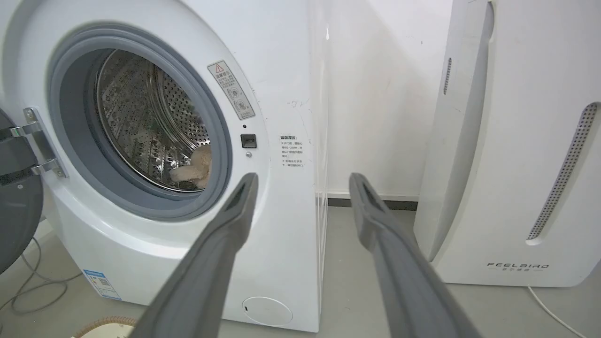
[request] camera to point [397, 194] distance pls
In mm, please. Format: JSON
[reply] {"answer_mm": 909}
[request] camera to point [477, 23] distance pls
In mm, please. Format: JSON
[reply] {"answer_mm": 394}
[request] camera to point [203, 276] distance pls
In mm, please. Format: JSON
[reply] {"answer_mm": 63}
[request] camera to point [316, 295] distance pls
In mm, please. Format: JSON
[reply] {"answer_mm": 456}
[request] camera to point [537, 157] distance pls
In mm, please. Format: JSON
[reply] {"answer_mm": 413}
